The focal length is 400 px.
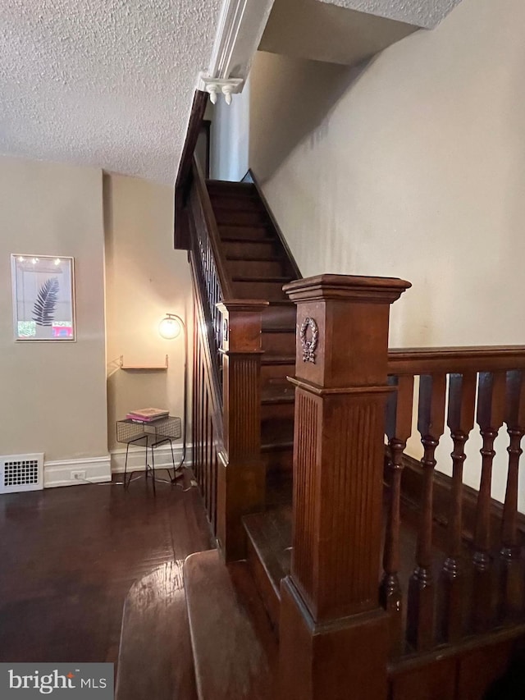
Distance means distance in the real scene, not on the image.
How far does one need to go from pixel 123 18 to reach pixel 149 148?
1.28 metres

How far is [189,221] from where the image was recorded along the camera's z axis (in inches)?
141

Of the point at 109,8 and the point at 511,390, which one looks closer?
the point at 511,390

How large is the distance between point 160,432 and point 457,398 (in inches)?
112

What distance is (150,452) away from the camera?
3633 mm

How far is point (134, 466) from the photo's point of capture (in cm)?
360

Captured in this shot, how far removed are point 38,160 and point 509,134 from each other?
3.20m

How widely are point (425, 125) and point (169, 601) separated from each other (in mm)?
2287

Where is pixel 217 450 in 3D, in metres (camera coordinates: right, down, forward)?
(-0.21, 0.48, 1.89)

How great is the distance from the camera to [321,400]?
86 cm

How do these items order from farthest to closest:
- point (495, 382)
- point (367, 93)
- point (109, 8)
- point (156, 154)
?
1. point (156, 154)
2. point (367, 93)
3. point (109, 8)
4. point (495, 382)

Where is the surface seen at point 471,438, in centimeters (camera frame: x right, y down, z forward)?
(81, 34, 155)

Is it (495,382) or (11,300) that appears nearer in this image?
(495,382)

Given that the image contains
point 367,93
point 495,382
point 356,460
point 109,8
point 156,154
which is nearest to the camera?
point 356,460

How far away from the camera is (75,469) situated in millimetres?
3322

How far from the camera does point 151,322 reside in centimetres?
366

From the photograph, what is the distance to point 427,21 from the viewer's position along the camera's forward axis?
167cm

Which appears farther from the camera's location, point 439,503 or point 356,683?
point 439,503

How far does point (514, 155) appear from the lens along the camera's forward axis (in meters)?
1.36

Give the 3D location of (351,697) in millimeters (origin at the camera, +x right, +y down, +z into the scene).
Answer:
(207, 809, 928)

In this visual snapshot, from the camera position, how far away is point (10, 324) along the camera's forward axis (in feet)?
10.3

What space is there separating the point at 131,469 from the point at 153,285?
5.49ft

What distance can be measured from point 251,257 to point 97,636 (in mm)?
2575
